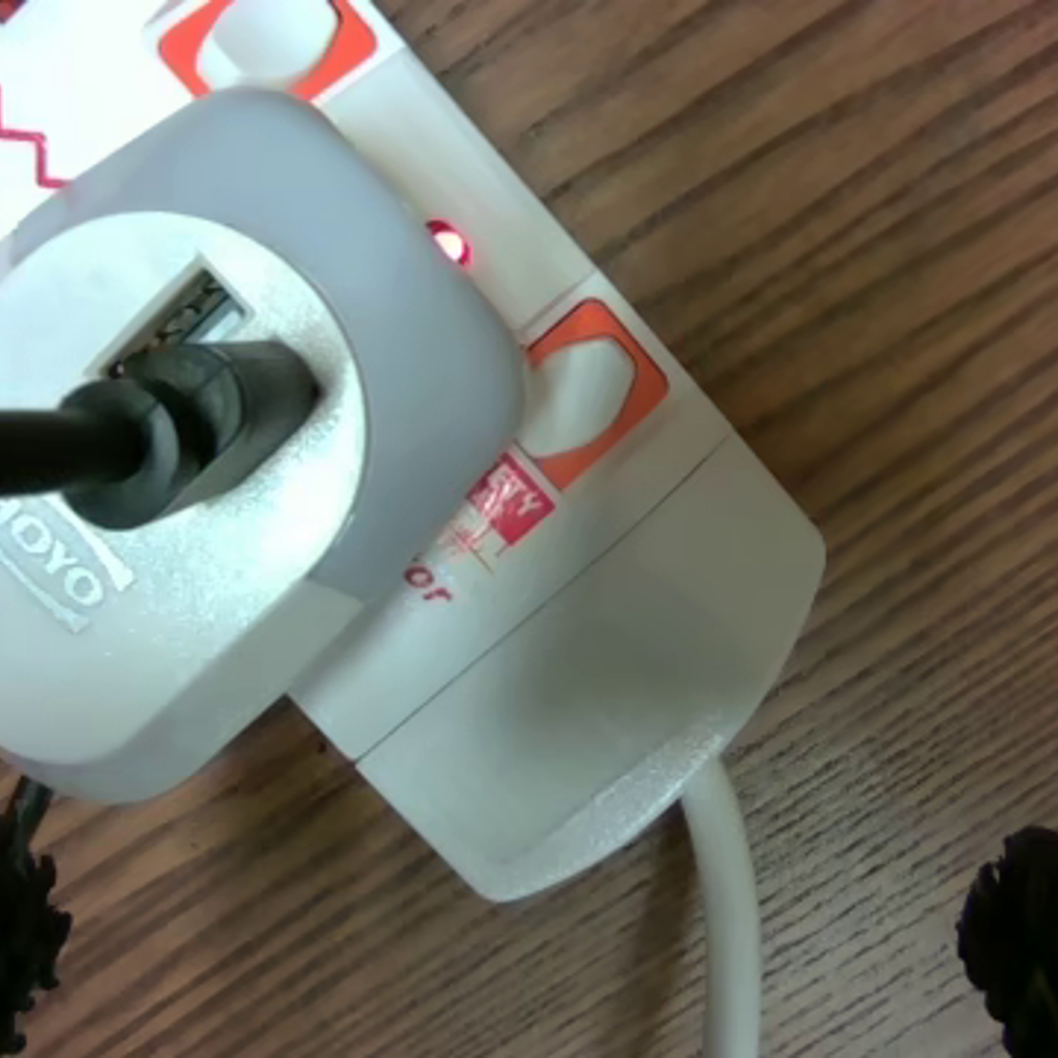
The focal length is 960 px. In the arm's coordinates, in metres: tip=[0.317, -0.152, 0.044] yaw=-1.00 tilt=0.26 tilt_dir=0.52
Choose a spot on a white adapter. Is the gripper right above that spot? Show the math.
White adapter: at (166, 633)
Going straight down, the gripper lands at: (532, 762)
Offset right in the picture ≈ -0.034 m
Offset up in the picture ≈ 0.027 m
Picture right, in the arm's axes = (cos(yaw), sin(yaw)) = (cos(-1.00), sin(-1.00)) = (0.540, -0.841)
Picture up, in the arm's axes = (-sin(yaw), cos(yaw)) = (0.841, 0.540)
Move = offset right · picture right + offset up · picture up = -0.034 · (0.540, -0.841) + 0.027 · (0.841, 0.540) = (0.004, 0.043) m
Target = tip + move = (0.317, -0.152) + (0.004, 0.043) = (0.321, -0.109) m
Distance to move = √(0.004² + 0.043²) = 0.043 m
Lined up (within 0.02 m)? 0.043 ≥ 0.02, so no
